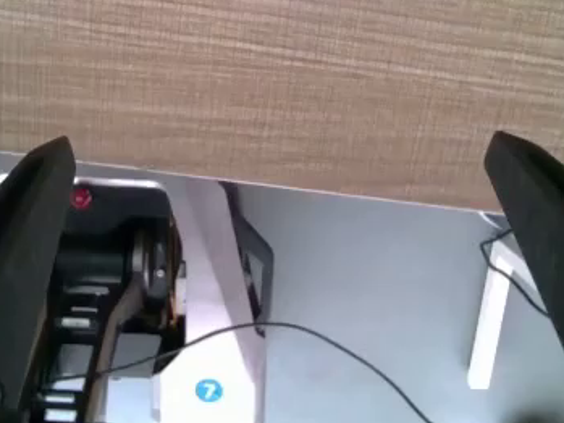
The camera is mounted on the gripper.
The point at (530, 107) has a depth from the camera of 0.3 meters.
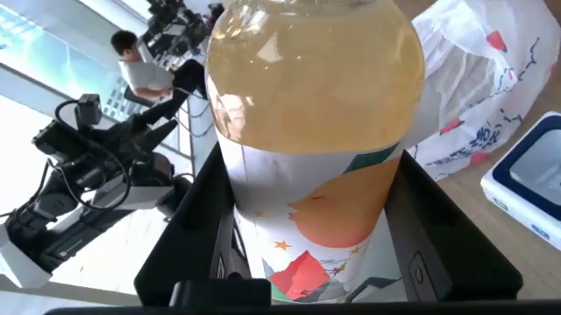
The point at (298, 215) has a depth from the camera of 0.1 meters.
